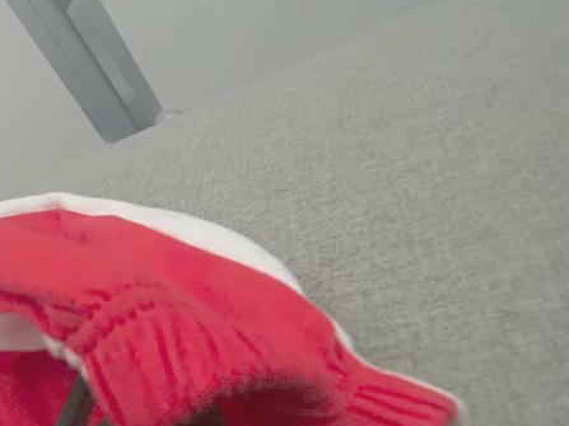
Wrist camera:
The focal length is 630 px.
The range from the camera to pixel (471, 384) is 13.7cm.
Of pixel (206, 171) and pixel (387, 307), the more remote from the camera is pixel (206, 171).
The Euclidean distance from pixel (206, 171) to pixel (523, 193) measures 11.8cm.
